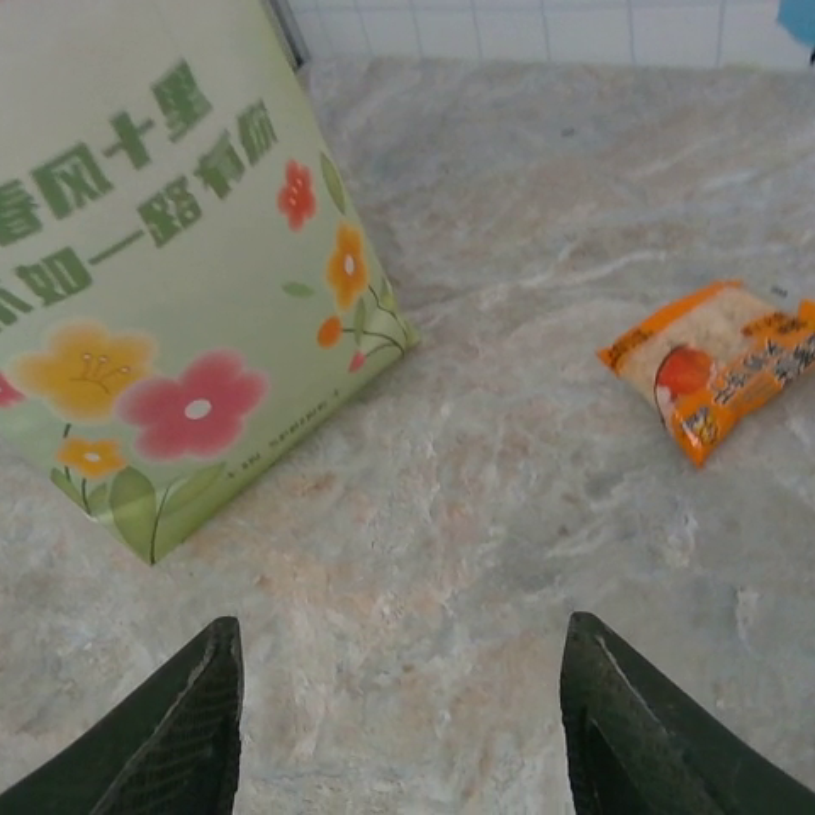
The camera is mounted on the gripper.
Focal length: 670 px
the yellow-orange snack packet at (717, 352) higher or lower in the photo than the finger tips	higher
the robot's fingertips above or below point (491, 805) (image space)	above
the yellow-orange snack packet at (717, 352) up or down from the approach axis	down
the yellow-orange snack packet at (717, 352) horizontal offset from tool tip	5.9 inches right
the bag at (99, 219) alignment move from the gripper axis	4.1 inches left / 1.2 inches up
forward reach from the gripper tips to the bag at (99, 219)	6.4 inches
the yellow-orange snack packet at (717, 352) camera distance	12.4 inches
